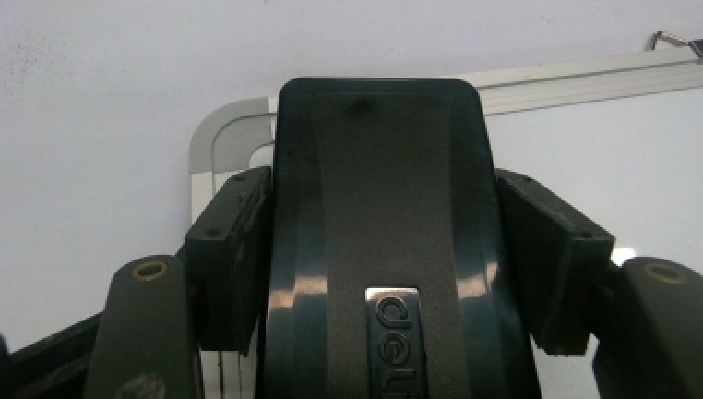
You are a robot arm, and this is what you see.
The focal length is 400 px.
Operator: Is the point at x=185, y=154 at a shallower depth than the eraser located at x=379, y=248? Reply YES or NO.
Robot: NO
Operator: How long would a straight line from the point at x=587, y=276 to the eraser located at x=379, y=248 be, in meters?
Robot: 0.037 meters
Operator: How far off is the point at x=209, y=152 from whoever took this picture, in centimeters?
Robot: 11.8 centimeters
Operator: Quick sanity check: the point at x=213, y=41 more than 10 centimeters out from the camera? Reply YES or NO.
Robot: YES
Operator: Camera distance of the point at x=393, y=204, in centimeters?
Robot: 8.6 centimeters
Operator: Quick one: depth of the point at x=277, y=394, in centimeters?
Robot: 6.8 centimeters
